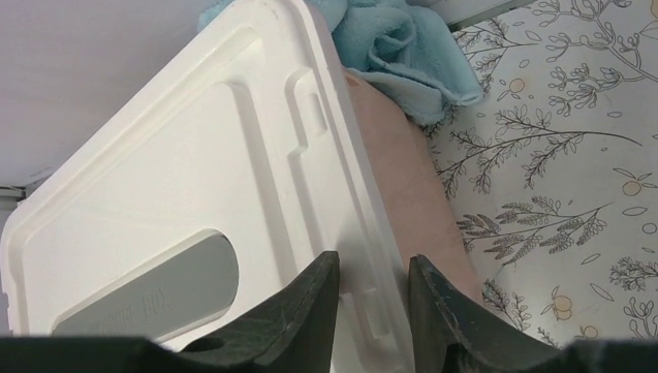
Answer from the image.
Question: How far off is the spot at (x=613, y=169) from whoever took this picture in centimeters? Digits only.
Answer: 22.9

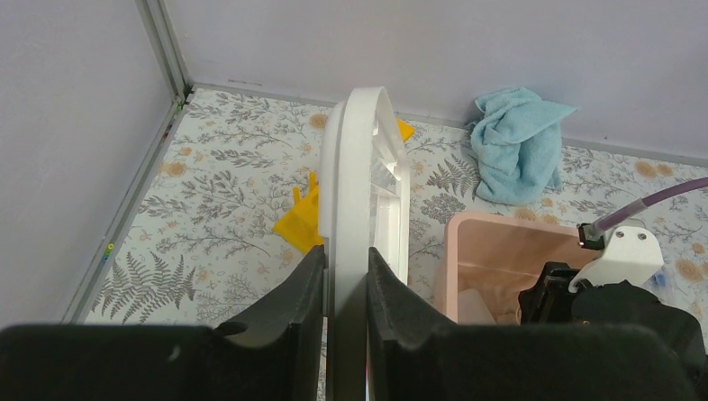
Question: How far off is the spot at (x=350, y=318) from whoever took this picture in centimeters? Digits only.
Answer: 11.7

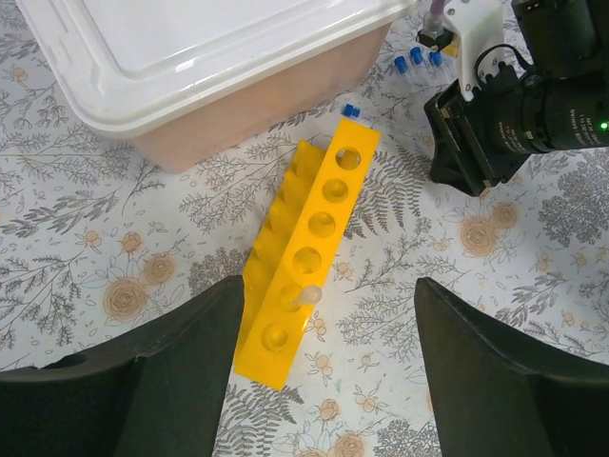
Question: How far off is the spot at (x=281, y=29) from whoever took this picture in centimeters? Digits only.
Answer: 30.5

